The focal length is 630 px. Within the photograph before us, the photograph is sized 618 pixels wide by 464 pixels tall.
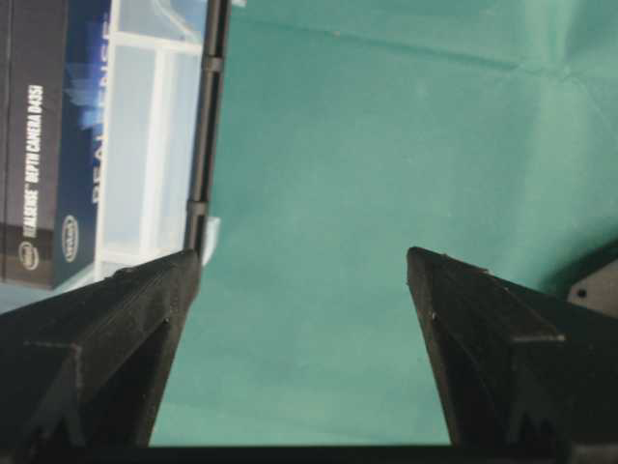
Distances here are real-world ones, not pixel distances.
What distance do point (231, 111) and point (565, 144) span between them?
0.189 metres

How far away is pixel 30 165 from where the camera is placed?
25.2 cm

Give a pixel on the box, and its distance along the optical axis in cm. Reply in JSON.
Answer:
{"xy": [39, 145], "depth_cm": 25.0}

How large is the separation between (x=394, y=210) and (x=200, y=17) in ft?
0.555

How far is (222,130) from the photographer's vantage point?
36.3cm

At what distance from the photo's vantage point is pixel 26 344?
0.094 metres

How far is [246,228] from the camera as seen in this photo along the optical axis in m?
0.377

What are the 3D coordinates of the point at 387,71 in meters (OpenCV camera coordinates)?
(0.045, -0.093, 0.348)

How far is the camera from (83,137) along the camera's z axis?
0.265 m

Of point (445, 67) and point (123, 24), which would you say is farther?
point (445, 67)

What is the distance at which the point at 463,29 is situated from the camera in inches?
13.36

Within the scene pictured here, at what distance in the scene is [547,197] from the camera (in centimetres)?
35.8

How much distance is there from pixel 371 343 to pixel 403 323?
0.024 metres

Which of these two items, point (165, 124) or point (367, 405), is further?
point (367, 405)

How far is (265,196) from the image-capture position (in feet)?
1.217

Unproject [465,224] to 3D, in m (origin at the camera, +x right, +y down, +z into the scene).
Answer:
(0.093, -0.009, 0.366)

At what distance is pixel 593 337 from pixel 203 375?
33.8 cm

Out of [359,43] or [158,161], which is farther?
[359,43]
